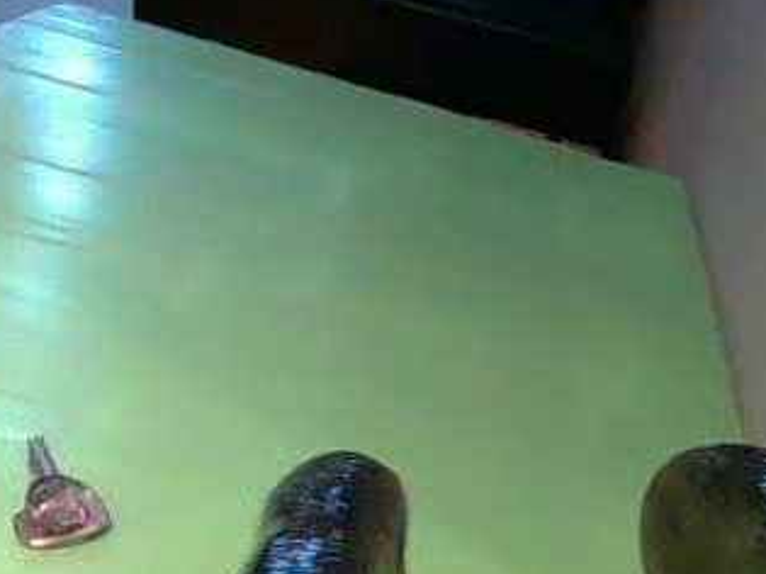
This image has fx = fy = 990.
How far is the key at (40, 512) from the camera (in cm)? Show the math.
Real size ≈ 2.5 cm
Opposite edges: (18, 535), (73, 480)
Apparent size = sqrt((73 - 18)^2 + (535 - 480)^2) = 78 px
Depth = focal length * real size / apparent size = 990 * 2.5 / 78 = 31.7 cm
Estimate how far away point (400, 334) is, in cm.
43.4
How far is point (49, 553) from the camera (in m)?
0.285
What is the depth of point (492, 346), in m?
0.443
